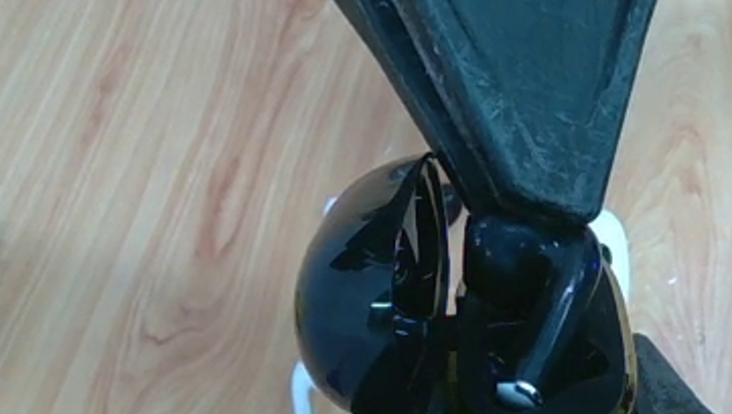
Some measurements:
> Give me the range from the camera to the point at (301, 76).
Looks like 17.1 in.
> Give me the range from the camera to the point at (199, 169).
Looks like 16.7 in.
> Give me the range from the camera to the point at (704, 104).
Looks like 14.9 in.
